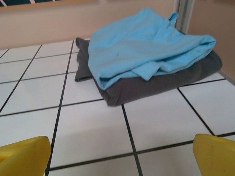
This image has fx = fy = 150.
Query: What's the as-the-crow-flies distance from the dark grey t-shirt seen at (158, 86) to the light blue t-shirt seen at (147, 44)? Round it.
Result: 10 cm.
Query: In this picture, how far from the camera is the dark grey t-shirt seen at (158, 86)? Round it.
Result: 23 cm.
Query: Please compute the straight-line distance between the point at (86, 147) and the point at (9, 57). Round it.
Result: 37 cm.
Query: Could you estimate how far the point at (21, 107) is from the camera? Round it.
Result: 24 cm.
Query: Which one is closer up, the light blue t-shirt seen at (147, 44) or the point at (9, 57)?
Result: The light blue t-shirt seen at (147, 44).
Query: Straight-line distance, the point at (134, 62) to the point at (21, 107)? Round it.
Result: 20 cm.
Query: between the point at (27, 124) and the point at (41, 103) which is further from camera
Result: The point at (41, 103).
Query: How long would a straight line from the point at (41, 103) to the point at (150, 116) be? Round it.
Result: 18 cm.
